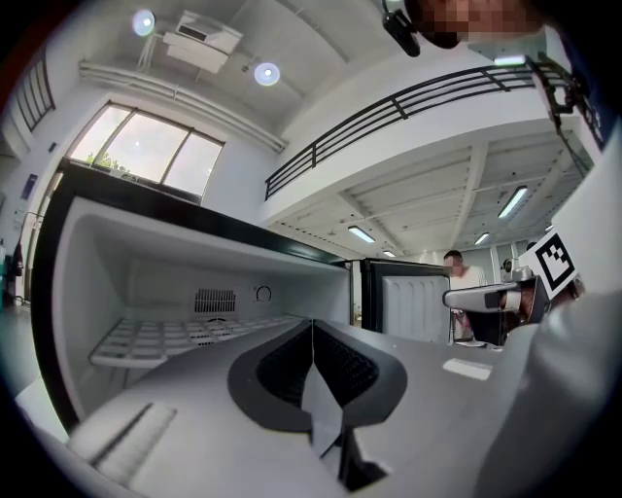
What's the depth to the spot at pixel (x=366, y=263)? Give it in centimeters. 28.4 centimeters
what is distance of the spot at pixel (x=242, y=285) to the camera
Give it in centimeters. 32.4 centimeters
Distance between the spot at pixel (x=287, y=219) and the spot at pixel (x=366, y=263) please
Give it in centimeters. 320.6 centimeters
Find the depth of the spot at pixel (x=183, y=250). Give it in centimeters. 11.8 centimeters
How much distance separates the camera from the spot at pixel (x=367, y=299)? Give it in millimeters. 270 millimeters
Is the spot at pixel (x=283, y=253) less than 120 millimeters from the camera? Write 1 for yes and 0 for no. 0
